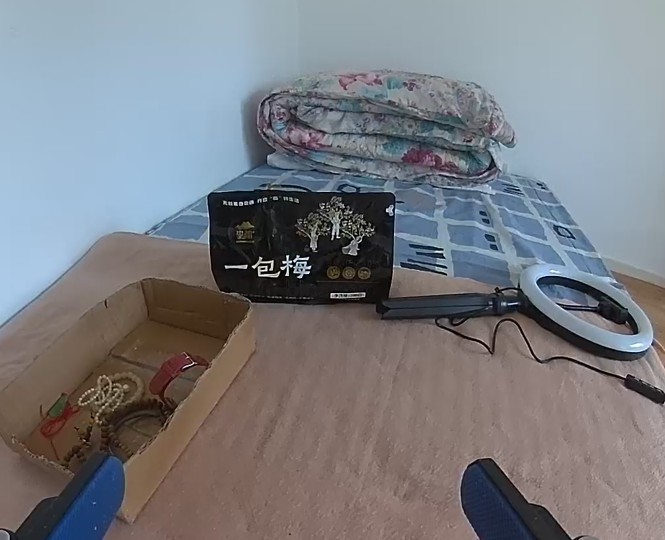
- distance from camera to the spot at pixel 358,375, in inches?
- 16.7 in, roughly.
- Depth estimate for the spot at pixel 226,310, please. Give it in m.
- The spot at pixel 226,310 sits about 0.443 m away.
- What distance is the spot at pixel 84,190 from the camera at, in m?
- Maybe 0.624 m.
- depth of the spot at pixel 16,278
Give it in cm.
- Roughly 49.7 cm from the viewpoint.
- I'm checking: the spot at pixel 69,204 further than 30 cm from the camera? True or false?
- true
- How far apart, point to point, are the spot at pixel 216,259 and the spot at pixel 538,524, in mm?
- It comes to 492 mm.
